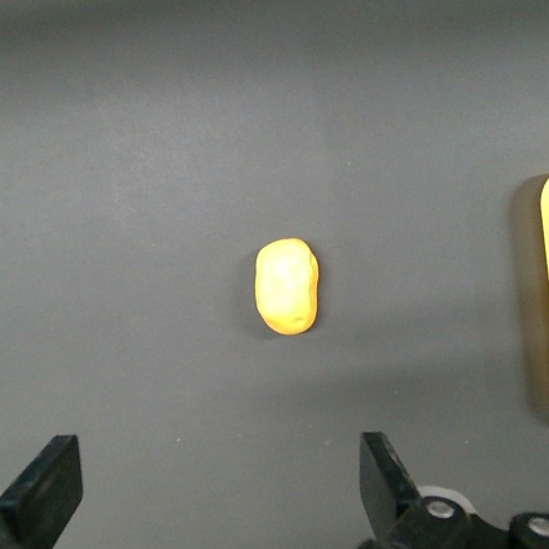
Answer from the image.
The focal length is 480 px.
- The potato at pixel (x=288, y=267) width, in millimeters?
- 58 millimeters.
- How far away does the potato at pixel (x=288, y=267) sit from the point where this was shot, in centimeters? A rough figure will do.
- 45 centimeters.
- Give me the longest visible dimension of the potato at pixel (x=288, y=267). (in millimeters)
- 93 millimeters.
